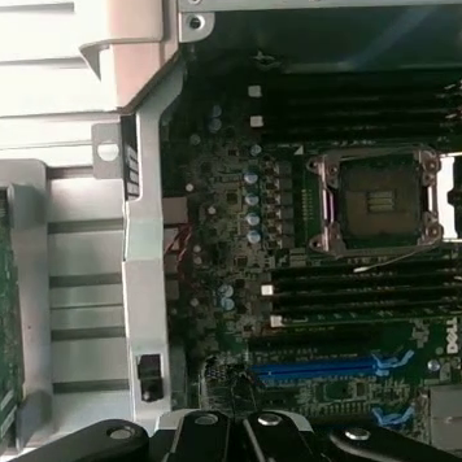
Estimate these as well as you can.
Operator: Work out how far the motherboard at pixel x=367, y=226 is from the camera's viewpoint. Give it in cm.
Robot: 36.1 centimeters
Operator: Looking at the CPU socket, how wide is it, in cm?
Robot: 8.3 centimeters
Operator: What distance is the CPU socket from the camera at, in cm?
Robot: 36.0 centimeters
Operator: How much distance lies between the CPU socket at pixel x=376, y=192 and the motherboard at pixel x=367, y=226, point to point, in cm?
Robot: 2.5 centimeters
